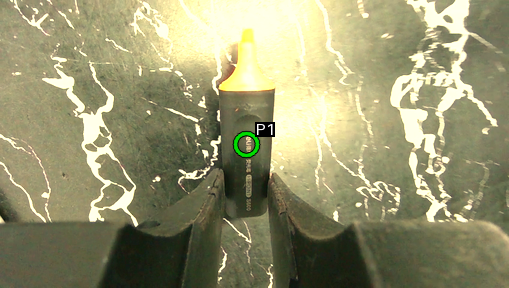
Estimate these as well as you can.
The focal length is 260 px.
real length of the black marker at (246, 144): 0.098 meters
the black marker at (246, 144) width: 0.026 meters
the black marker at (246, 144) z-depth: 0.129 meters
